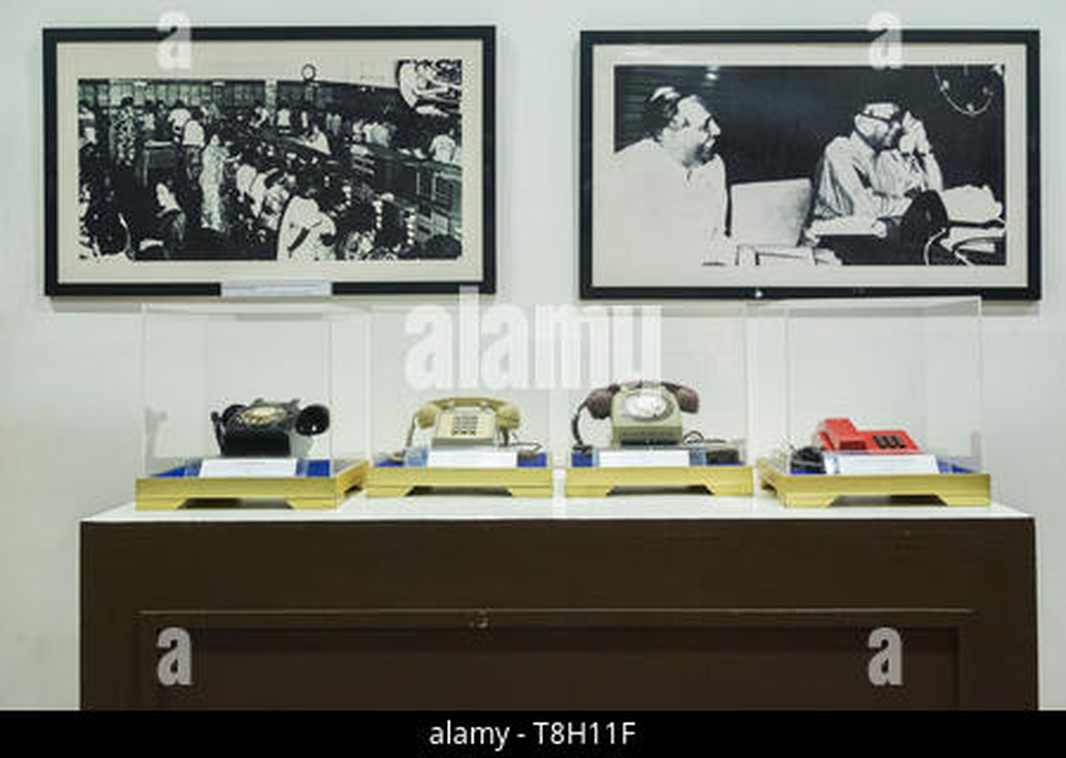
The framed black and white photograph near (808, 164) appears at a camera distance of 247.0 centimetres.
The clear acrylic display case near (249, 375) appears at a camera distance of 241.8 centimetres.
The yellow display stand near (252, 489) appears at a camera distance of 206.6 centimetres.
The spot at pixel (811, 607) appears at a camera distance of 192.4 centimetres.
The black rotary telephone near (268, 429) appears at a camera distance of 212.2 centimetres.
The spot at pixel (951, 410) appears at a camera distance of 235.0 centimetres.
